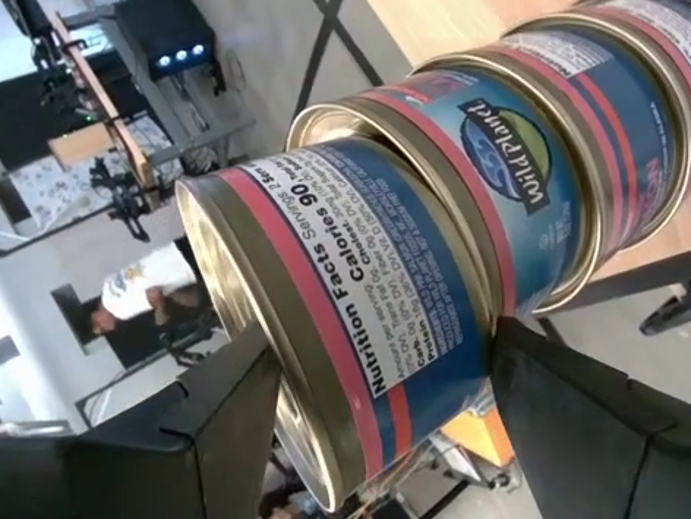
the can at pixel (327, 241) width (real): 43 millimeters
the can at pixel (327, 241) longest visible dimension: 66 millimeters
the can at pixel (327, 241) depth from viewpoint: 87 millimeters
